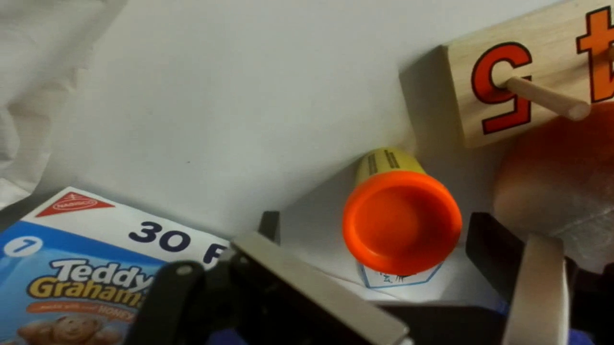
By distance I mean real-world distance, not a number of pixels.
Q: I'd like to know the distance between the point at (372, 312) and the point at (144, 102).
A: 17.1 centimeters
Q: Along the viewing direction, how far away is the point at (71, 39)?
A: 11.6 centimeters
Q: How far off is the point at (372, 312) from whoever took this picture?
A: 7.9 centimeters
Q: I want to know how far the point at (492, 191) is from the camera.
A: 19.3 centimeters
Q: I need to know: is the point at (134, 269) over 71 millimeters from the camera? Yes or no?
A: Yes
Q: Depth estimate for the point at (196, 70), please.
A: 18.5 centimeters
